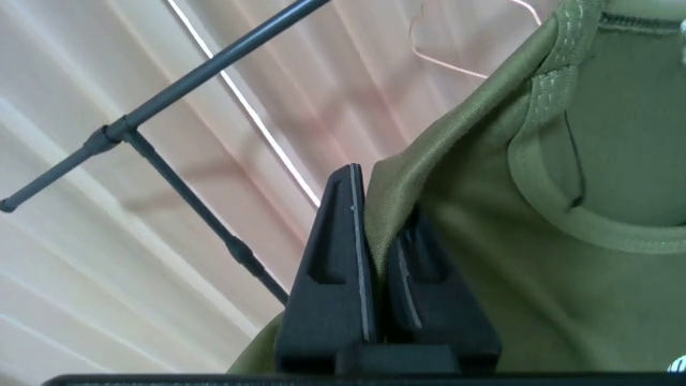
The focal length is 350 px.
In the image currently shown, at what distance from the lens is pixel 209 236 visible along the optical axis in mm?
914

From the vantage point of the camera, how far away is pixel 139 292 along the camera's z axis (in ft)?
3.178

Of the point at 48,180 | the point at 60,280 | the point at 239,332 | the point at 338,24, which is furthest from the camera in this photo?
the point at 239,332

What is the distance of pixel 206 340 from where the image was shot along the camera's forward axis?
1.105 meters

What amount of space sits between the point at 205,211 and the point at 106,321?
28.13 inches

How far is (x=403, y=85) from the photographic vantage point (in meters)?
0.757

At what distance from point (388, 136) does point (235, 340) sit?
82.2 cm

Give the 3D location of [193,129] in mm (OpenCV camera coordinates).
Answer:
(-327, -141, 767)

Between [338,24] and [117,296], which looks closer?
[338,24]

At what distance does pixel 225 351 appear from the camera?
3.754 feet

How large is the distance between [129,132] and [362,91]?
45.4 cm

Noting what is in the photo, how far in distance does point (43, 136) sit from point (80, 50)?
0.678ft

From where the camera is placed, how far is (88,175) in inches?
30.19

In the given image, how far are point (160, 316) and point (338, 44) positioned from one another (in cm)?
91.1

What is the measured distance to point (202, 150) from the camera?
0.789 metres

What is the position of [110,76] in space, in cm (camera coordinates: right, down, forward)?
(-45.0, -22.6, 67.3)

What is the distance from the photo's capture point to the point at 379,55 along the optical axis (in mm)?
722

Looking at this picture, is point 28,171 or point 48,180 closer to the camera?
point 48,180

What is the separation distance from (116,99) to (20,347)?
905mm

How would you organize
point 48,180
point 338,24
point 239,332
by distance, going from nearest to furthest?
point 48,180 < point 338,24 < point 239,332

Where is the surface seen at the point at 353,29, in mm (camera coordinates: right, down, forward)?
(22, -325, 692)

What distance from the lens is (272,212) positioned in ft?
2.974
